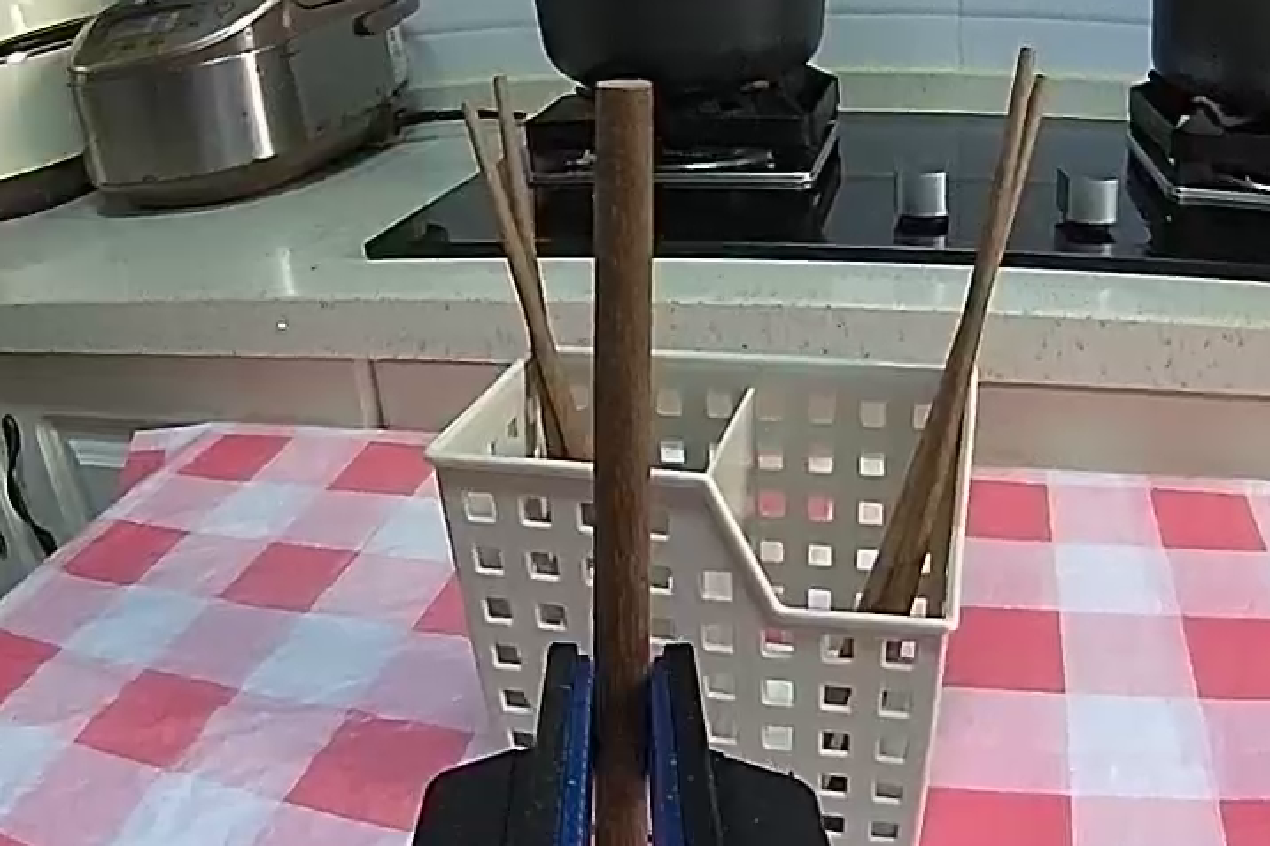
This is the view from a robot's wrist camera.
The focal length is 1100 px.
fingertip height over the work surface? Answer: 19.2 centimeters.
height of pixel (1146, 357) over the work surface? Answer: 7.3 centimeters.
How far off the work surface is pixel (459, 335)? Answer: 7.3 centimeters.
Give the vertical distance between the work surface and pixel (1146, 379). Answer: 6.1 centimeters.
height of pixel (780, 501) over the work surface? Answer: 9.7 centimeters.
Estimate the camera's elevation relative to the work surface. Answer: 28.0 centimeters.
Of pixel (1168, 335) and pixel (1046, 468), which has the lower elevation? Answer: Pixel (1046, 468).
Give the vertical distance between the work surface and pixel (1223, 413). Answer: 4.1 centimeters.
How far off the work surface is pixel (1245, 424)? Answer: 3.5 centimeters.
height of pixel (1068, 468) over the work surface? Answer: 0.0 centimeters.
